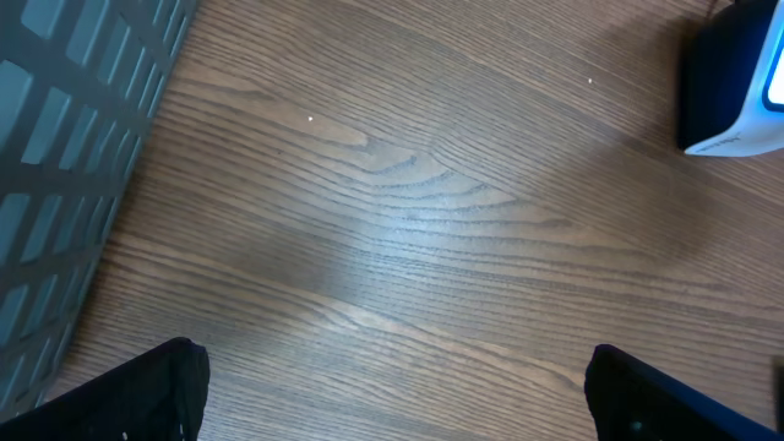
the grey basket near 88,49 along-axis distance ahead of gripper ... 3in.
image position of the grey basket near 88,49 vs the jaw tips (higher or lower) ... Higher.
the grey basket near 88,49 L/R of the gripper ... Left.
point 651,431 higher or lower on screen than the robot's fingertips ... Lower.
